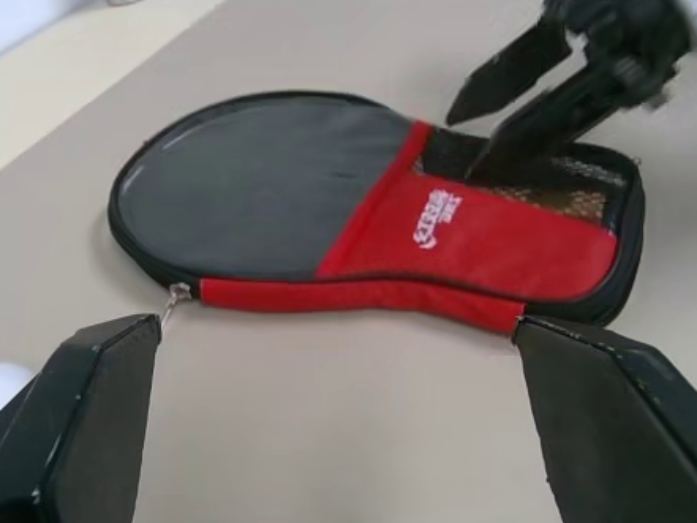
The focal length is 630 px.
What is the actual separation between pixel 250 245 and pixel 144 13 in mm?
451

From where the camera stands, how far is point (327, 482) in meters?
0.209

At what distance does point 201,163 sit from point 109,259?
0.082m

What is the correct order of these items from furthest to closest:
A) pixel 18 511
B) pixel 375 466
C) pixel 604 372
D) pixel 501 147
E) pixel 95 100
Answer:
1. pixel 95 100
2. pixel 501 147
3. pixel 375 466
4. pixel 604 372
5. pixel 18 511

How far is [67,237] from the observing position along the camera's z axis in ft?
1.100

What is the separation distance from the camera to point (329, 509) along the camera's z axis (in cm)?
20.1

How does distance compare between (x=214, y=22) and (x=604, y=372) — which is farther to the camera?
(x=214, y=22)

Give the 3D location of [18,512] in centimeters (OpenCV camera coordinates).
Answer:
(-3.1, 2.4, 5.5)

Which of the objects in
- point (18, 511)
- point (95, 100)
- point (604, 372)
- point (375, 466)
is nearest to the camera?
point (18, 511)

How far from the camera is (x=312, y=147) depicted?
1.193ft

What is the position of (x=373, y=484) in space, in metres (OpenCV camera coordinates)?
(0.008, 0.075, 0.208)

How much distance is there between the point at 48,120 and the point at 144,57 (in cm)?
11.6

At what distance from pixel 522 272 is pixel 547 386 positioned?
0.578ft

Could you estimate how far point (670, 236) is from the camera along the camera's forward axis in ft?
0.975

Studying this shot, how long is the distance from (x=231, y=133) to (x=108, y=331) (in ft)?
1.032

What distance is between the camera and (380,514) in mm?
199

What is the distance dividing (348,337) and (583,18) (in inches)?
6.58

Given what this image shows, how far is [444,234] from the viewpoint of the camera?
288 mm

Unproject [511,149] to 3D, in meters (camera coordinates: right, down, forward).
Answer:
(0.078, -0.054, 0.312)

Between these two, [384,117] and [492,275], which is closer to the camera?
[492,275]

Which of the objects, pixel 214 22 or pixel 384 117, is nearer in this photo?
pixel 384 117

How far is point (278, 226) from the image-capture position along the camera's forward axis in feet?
1.023

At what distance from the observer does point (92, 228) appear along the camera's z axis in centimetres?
33.9
